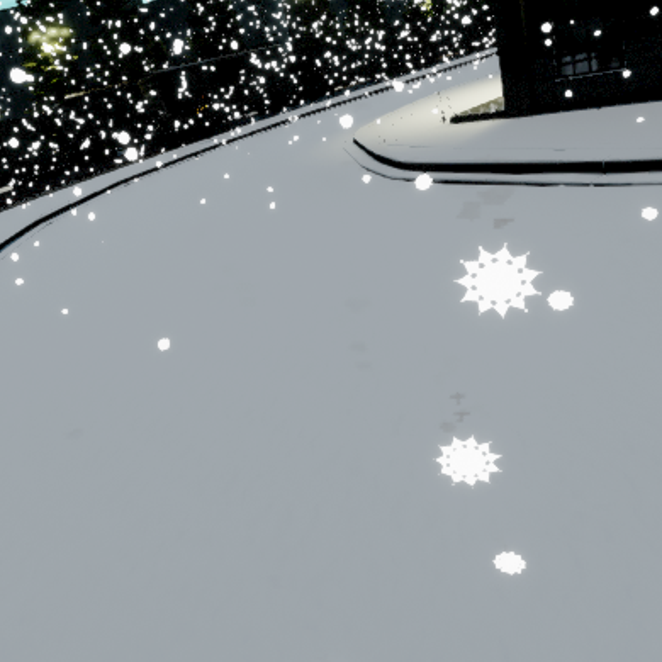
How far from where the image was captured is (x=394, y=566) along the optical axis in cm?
323

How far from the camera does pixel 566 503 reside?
3383mm

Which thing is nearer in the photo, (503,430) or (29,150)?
(503,430)

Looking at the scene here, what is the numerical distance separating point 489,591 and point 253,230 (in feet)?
27.7

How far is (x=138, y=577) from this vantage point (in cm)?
345

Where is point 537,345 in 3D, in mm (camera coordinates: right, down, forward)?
(1691, 78, 4862)

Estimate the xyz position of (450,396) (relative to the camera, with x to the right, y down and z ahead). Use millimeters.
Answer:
(896, 470, 4481)

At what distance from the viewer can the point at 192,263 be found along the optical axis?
928 centimetres

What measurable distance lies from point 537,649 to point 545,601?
0.24 m

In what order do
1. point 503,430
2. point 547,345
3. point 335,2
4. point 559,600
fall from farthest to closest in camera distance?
point 335,2
point 547,345
point 503,430
point 559,600

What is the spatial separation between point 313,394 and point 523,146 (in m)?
7.84

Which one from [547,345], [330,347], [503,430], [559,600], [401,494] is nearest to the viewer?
[559,600]

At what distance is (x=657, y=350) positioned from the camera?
176 inches

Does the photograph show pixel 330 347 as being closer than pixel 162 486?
No

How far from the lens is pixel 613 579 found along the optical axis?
2955 mm

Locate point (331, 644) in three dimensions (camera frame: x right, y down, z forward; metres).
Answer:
(-0.02, 1.49, 2.89)

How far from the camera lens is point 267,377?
17.3 feet

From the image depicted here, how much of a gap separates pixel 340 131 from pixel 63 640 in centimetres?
2190

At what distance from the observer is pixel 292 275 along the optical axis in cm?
764

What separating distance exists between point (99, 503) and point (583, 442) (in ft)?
11.1

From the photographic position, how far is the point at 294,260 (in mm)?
8205

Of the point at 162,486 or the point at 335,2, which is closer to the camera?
the point at 162,486

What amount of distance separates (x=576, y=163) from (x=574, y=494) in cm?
684
